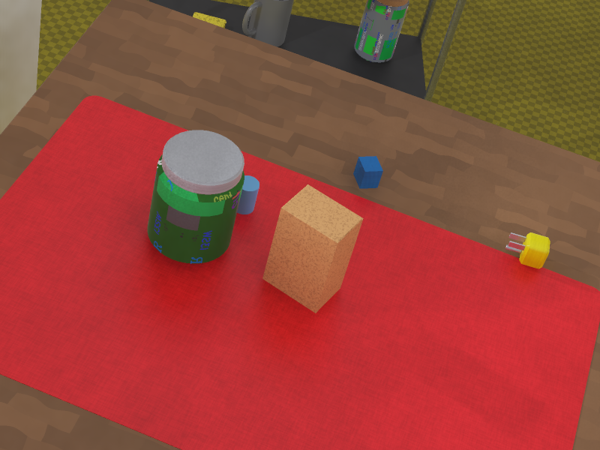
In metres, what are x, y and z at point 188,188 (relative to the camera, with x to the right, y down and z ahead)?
(-0.099, -0.032, 1.077)

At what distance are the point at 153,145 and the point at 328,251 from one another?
0.883 feet

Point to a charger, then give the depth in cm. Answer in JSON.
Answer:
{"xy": [530, 249], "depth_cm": 121.8}

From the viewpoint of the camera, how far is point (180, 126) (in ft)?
4.209

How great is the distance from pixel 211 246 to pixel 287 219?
8.6 centimetres

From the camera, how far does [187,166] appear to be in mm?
1081

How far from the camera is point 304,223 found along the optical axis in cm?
107.7

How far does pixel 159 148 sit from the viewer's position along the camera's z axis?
1251 millimetres

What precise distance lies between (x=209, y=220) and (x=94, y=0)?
1751mm

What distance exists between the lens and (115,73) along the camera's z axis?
4.343ft

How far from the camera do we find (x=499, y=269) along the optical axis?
122.4 centimetres

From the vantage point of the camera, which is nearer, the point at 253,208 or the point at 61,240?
the point at 61,240

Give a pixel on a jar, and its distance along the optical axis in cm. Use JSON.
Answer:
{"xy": [196, 196], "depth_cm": 108.1}

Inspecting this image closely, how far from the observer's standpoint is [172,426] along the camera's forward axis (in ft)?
3.317

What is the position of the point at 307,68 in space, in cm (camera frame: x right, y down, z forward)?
(0.9, -18.0, 139.9)

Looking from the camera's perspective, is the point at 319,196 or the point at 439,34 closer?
the point at 319,196

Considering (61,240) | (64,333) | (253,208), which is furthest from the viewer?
(253,208)

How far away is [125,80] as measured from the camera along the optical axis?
1.318m
